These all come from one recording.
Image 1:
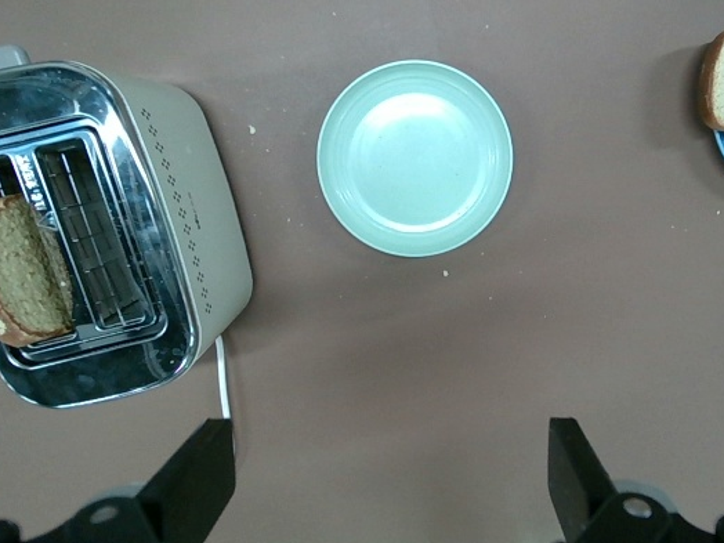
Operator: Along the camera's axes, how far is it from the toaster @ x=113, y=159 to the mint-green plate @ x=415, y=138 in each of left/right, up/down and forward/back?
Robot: Right: 20.8cm, up: 4.4cm and forward: 18.4cm.
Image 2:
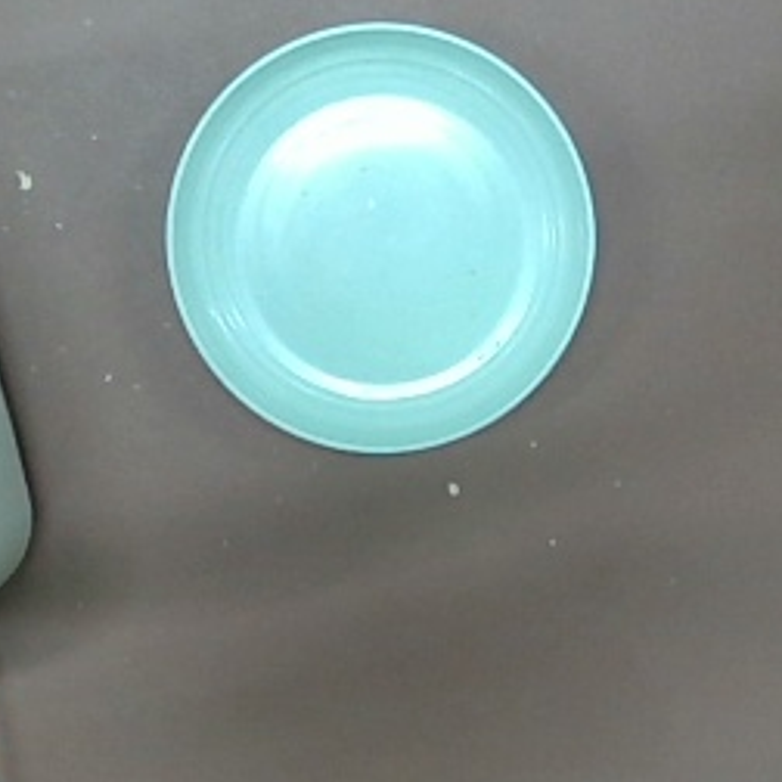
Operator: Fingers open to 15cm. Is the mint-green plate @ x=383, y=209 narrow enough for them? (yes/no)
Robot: No.
